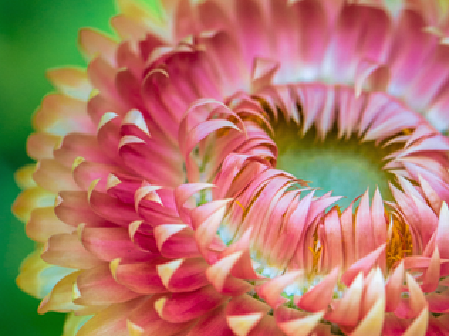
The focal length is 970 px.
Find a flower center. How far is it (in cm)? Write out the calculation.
Location: (333, 163)
Edge pixels: (274, 141), (388, 185)
Apparent span = sqrt((388 - 274)**2 + (185 - 141)**2) = 122 px
Real span ~ 1.2 cm
Depth = focal length * real span / apparent span = 970 * 1.2 / 122 = 9.5 cm
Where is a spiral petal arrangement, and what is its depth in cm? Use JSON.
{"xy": [334, 260], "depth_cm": 7.9}
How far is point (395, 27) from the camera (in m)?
0.095
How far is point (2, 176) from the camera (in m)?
0.119
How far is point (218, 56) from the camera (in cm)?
9.0
